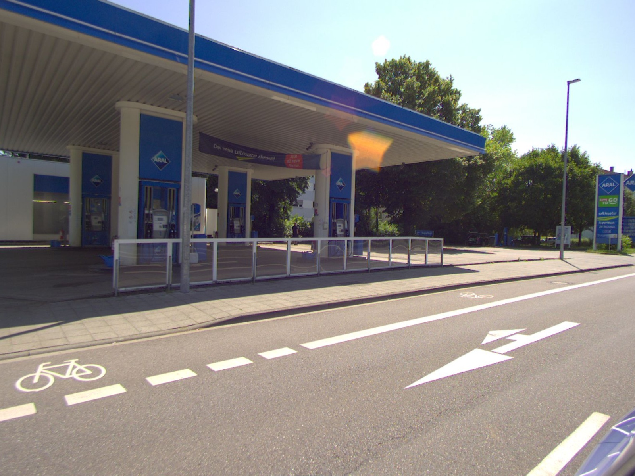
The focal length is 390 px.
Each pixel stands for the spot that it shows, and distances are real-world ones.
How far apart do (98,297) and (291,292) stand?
3835mm

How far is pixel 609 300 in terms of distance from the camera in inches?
378

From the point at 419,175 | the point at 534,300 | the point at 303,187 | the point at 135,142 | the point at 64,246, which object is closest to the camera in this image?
the point at 534,300

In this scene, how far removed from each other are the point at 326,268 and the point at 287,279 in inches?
127

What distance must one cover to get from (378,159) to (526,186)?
29.7 meters

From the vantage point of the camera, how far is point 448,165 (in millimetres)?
30483

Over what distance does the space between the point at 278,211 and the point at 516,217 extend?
88.0 ft

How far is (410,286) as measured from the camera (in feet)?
33.7

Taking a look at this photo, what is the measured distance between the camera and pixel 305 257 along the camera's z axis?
16061mm

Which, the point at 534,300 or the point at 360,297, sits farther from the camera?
the point at 534,300

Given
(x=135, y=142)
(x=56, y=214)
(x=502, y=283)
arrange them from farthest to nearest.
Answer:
(x=56, y=214)
(x=502, y=283)
(x=135, y=142)

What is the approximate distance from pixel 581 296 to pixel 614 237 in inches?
1273

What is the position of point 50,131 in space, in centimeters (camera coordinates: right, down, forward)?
(-1039, -400, 1504)

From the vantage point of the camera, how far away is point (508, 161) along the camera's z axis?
53.2m

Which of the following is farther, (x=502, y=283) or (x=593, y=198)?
(x=593, y=198)

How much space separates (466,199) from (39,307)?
1324 inches

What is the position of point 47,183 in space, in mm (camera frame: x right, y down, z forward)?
(-15272, -2992, 21853)

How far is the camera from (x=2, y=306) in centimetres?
662

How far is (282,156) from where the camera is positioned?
15.0m

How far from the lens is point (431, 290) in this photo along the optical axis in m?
10.3

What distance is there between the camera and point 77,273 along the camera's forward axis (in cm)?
1064

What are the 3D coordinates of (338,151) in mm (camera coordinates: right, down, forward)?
(892, -3522, 16719)
